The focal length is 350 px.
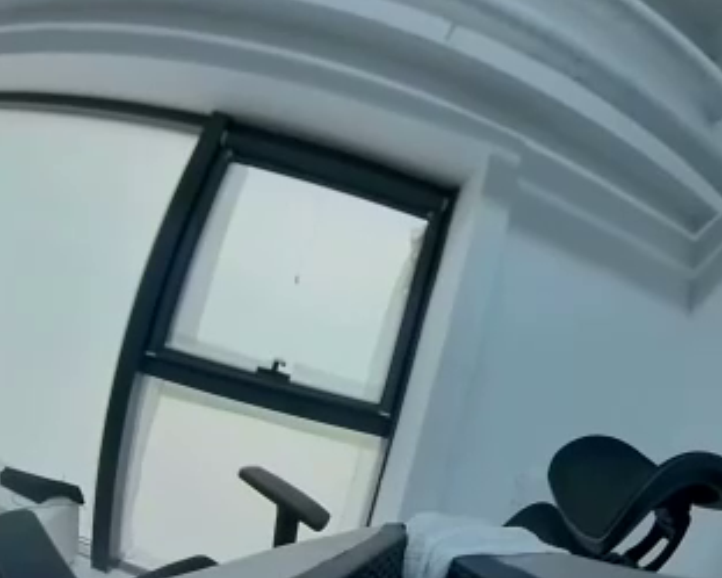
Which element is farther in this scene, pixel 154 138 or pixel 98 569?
pixel 154 138

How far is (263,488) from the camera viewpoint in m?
0.688

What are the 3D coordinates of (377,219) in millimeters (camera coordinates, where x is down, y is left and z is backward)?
(-252, -57, -1274)

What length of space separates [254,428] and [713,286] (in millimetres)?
1791

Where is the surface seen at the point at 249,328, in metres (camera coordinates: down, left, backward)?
(0.126, 0.375, -1.157)

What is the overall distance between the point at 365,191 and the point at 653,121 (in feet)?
3.223

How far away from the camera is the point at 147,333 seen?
1.062 metres

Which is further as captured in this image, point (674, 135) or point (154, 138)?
point (154, 138)

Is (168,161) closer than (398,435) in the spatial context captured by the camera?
No

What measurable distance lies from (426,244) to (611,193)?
72.6 centimetres

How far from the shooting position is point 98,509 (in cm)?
89.7

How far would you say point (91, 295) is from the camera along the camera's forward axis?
109.6 centimetres

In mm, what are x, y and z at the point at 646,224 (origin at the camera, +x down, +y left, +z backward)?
(-293, -1081, -1114)

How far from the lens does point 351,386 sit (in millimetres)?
1157

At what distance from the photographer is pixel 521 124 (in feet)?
3.627

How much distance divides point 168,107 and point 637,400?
2.013 m

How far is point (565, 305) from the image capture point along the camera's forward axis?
99.2 centimetres

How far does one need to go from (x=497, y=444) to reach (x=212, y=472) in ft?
3.046

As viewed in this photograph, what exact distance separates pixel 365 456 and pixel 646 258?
1265 mm

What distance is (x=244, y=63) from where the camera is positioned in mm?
1013

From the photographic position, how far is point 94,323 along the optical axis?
107.7 centimetres
